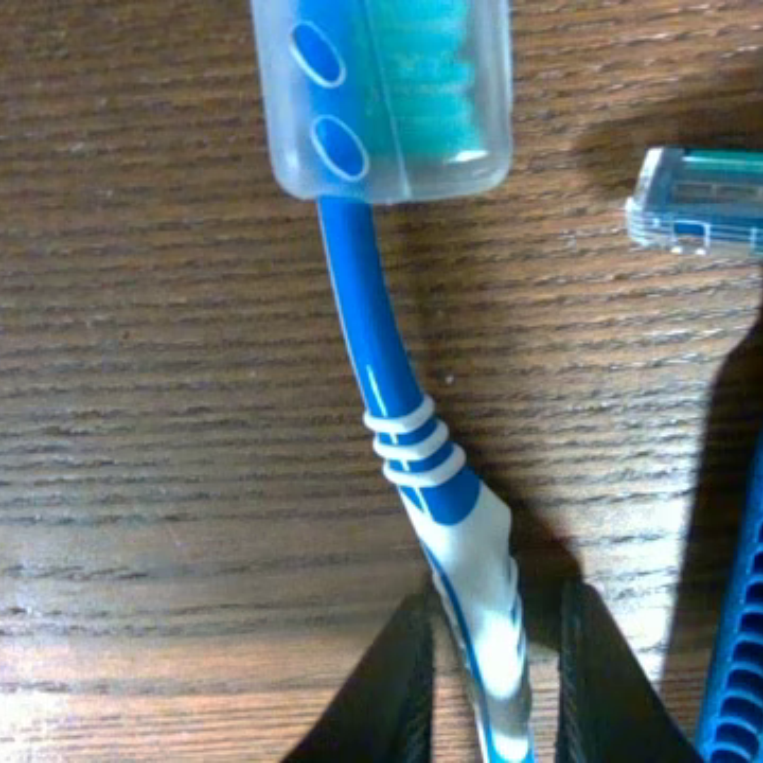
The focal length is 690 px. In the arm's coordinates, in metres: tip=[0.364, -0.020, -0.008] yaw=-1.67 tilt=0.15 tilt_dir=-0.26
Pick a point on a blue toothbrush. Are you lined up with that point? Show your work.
Blue toothbrush: at (386, 77)
Where the gripper would land: (467, 631)
Offset right in the picture ≈ -0.007 m
Offset up in the picture ≈ 0.069 m
Picture right, in the arm's axes = (cos(yaw), sin(yaw)) = (cos(-1.67), sin(-1.67)) = (-0.099, -0.995)
Picture up, in the arm's axes = (-sin(yaw), cos(yaw)) = (0.995, -0.099)
Move = offset right * picture right + offset up * picture up = -0.007 * (-0.099, -0.995) + 0.069 * (0.995, -0.099) = (0.069, 0.000) m
Goal = tip + move = (0.364, -0.020) + (0.069, 0.000) = (0.433, -0.020) m
Distance to move = sqrt(0.069^2 + 0.000^2) = 0.069 m
Lined up (within 0.02 m)? 0.069 >= 0.02, so no
